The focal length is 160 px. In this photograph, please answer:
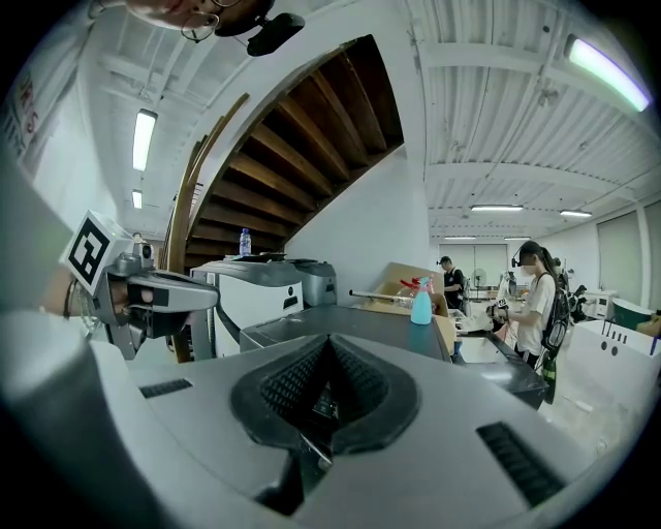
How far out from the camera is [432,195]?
9.174 feet

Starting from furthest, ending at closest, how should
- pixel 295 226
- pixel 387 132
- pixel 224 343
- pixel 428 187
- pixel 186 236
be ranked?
1. pixel 428 187
2. pixel 295 226
3. pixel 387 132
4. pixel 186 236
5. pixel 224 343

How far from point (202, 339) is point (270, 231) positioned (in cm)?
145.3

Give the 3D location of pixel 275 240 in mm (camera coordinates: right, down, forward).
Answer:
(-827, -296, 2210)

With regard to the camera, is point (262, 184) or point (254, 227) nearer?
point (262, 184)

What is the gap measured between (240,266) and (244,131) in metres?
0.88

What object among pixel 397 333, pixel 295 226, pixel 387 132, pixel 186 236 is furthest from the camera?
pixel 295 226

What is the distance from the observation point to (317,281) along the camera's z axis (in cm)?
135.8

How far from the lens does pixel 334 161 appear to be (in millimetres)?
1392

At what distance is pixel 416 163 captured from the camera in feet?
5.32

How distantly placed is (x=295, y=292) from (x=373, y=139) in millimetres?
1663

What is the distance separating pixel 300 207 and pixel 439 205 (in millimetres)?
3254

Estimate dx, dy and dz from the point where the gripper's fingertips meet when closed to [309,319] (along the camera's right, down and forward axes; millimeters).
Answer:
(-85, 190, 507)

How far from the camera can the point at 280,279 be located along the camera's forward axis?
2.661 feet

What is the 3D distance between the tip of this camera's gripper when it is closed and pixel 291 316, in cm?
58.6

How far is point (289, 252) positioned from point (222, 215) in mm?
1009

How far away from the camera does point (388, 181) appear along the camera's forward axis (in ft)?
5.40

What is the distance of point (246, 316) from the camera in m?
0.66

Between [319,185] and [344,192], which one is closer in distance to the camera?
[319,185]

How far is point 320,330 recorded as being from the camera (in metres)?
0.51

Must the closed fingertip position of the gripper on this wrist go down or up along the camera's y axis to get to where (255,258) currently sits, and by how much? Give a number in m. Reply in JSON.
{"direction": "up", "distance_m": 0.062}

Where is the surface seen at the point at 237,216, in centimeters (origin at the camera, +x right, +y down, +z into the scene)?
(-99.1, -46.0, 146.4)

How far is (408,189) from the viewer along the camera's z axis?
1600mm

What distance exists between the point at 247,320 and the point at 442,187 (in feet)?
11.26

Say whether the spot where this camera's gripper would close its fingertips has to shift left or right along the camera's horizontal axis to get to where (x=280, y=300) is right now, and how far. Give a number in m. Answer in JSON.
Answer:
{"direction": "left", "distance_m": 0.263}

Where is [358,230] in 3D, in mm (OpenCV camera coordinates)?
(313, -341, 1775)

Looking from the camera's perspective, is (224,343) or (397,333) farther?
(224,343)
